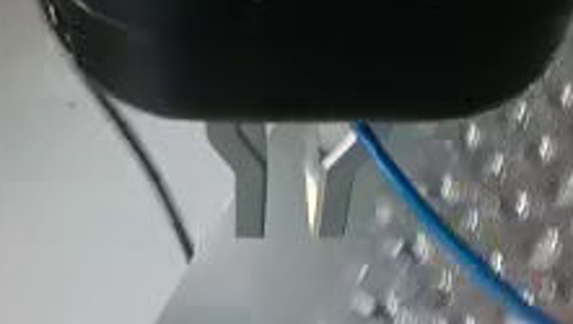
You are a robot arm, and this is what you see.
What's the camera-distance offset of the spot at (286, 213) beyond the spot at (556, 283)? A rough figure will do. The spot at (286, 213) is 4 cm farther back.
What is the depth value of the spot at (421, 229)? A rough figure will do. Looks like 22 cm.
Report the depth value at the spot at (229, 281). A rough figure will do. Close to 23 cm.
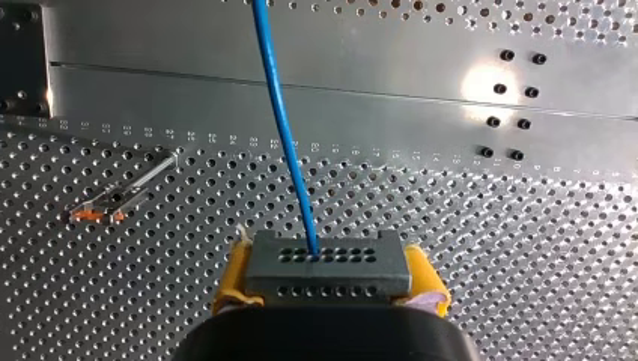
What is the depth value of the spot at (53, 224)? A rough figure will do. Looks like 47 cm.
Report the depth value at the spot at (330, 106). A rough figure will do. Close to 43 cm.
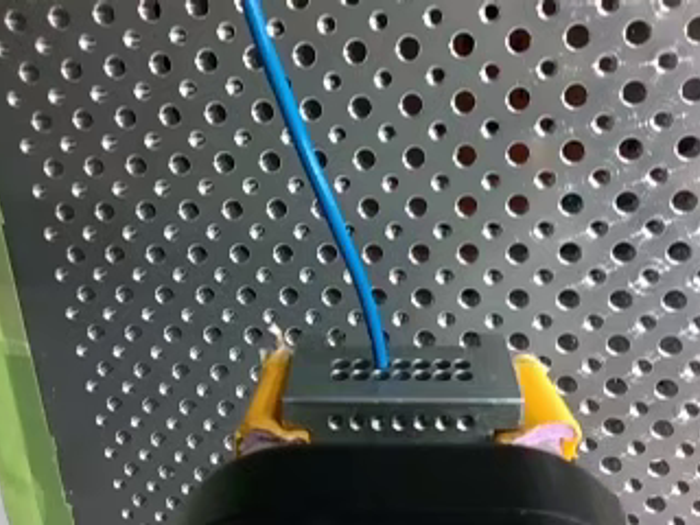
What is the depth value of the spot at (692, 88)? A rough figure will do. Looks like 23 cm.
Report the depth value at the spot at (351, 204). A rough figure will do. Close to 27 cm.
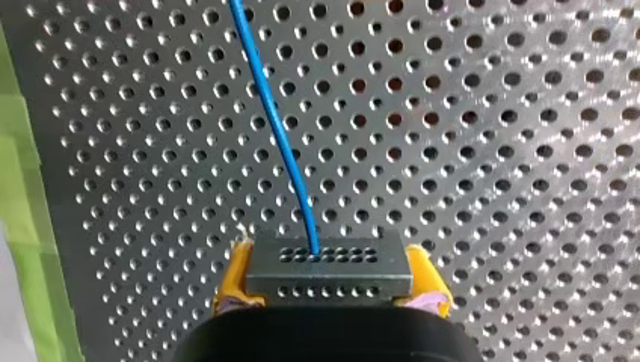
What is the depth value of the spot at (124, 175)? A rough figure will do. Looks like 30 cm.
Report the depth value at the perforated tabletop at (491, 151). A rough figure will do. Close to 25 cm.
